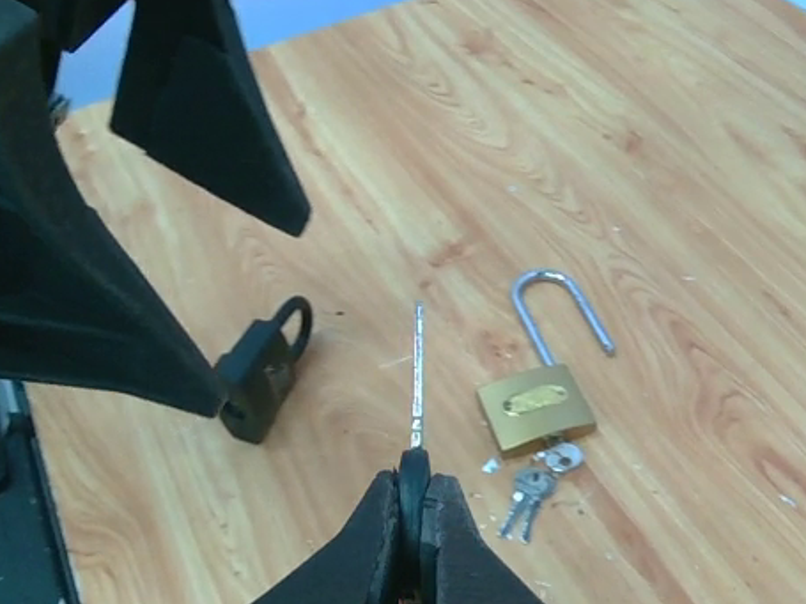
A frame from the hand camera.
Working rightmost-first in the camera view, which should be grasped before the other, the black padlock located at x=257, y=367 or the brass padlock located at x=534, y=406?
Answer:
The brass padlock
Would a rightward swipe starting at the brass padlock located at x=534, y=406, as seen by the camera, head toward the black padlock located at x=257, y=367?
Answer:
No
